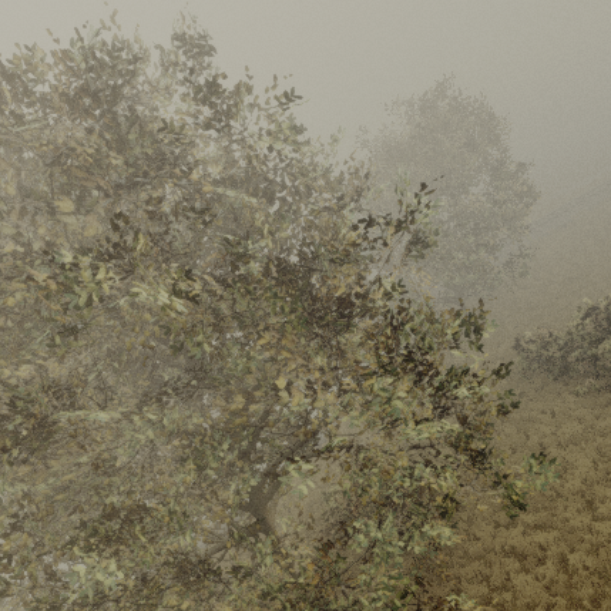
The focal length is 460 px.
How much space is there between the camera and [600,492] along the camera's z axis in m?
12.6

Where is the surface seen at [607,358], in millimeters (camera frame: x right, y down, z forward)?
(11103, 1967, 15875)

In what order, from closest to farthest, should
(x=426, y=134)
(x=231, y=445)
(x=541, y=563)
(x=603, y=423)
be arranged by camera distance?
(x=231, y=445)
(x=541, y=563)
(x=603, y=423)
(x=426, y=134)

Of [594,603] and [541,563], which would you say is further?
[541,563]

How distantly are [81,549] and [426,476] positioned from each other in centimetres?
657

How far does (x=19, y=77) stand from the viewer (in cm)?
655

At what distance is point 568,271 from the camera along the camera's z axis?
101 ft

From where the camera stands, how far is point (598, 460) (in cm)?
1433

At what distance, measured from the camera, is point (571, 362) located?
18520 millimetres

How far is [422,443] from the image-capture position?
19586mm

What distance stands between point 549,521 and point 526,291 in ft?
66.0

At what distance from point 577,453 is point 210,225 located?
14.4 m

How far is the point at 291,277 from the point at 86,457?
4.32 metres

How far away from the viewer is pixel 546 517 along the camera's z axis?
12.8m

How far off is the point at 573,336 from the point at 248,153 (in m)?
14.9

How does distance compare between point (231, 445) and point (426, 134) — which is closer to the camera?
point (231, 445)

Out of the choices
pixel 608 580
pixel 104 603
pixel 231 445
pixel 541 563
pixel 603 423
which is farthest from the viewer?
pixel 603 423

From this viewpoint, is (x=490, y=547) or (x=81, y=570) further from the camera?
(x=490, y=547)

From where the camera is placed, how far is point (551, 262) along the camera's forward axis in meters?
32.8

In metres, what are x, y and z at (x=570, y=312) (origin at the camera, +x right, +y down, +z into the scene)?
(14.80, 0.46, 24.43)

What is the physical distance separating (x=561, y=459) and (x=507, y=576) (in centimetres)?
483
